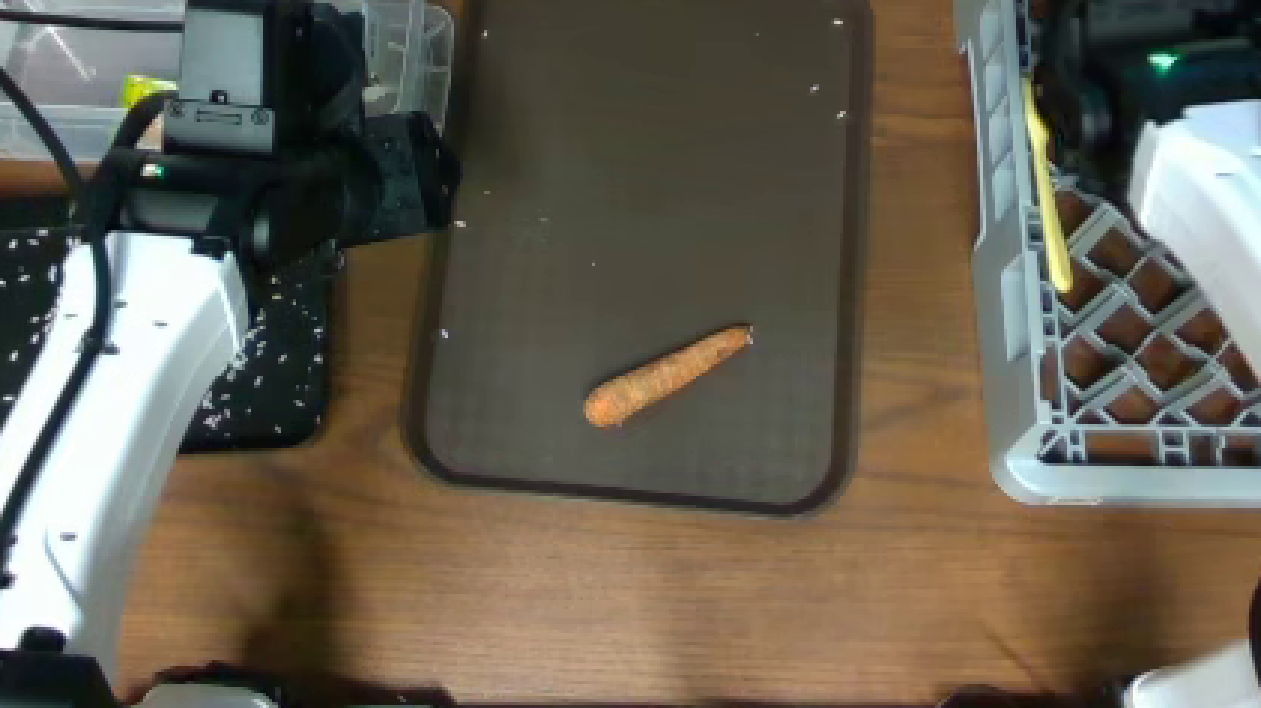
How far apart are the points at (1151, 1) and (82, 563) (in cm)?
52.0
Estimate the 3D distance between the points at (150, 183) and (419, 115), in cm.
20.4
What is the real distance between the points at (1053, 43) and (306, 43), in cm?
36.9
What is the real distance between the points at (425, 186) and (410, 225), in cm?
2.8
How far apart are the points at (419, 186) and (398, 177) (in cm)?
1.3
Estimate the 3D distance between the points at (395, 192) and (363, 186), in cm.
2.1
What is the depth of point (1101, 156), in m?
0.627
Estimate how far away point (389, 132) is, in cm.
72.0
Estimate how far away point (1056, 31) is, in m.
0.682
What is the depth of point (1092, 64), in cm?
62.4
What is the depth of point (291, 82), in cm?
63.7
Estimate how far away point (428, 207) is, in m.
0.724
